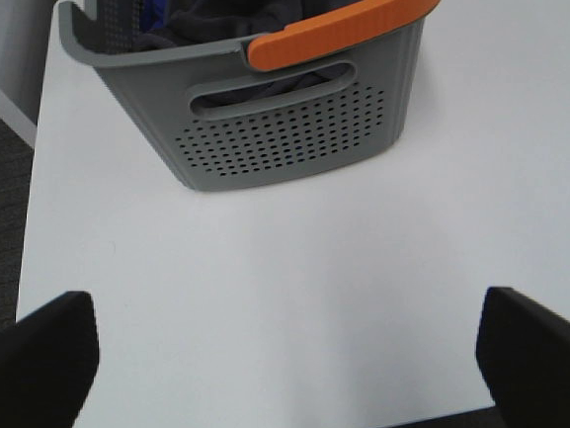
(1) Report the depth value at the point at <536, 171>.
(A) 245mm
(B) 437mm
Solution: B
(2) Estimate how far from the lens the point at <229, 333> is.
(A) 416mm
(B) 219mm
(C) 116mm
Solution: A
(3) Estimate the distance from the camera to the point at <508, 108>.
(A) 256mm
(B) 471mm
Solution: B
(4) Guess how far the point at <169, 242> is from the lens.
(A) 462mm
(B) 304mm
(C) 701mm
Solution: A
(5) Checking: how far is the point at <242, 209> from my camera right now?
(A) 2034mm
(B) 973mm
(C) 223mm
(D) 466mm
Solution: D
